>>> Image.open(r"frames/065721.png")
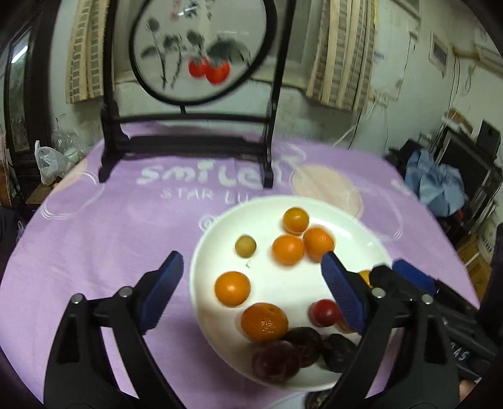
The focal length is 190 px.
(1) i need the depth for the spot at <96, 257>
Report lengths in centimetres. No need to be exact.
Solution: approx. 19 cm
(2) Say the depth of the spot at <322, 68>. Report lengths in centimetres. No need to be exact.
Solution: approx. 67 cm
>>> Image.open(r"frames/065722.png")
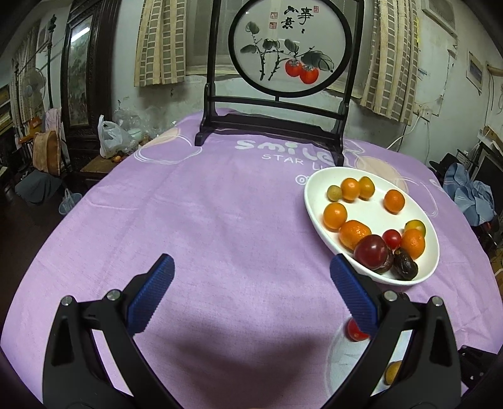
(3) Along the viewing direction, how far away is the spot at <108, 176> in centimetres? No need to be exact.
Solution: approx. 28 cm
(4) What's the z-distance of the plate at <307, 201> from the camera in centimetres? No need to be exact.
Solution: approx. 25 cm
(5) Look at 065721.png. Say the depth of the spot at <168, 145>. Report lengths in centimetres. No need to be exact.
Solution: approx. 36 cm
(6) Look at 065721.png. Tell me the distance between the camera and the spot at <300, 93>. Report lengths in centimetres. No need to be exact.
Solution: approx. 88 cm
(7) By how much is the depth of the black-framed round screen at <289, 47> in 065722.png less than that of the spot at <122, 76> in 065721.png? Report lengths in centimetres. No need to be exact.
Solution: 37 cm
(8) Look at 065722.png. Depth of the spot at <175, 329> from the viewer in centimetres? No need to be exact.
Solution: approx. 14 cm
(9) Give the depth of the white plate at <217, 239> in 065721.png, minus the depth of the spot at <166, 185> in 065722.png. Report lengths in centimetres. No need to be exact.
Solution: -7 cm
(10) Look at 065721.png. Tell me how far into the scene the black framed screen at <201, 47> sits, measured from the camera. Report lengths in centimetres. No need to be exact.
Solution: approx. 24 cm
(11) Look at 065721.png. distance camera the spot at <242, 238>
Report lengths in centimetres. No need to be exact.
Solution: approx. 22 cm
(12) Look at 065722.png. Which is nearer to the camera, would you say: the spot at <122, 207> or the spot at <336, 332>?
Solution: the spot at <336, 332>
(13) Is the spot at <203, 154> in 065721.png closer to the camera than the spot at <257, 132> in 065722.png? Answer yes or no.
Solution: yes
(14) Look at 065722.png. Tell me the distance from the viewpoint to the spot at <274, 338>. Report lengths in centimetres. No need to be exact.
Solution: approx. 14 cm
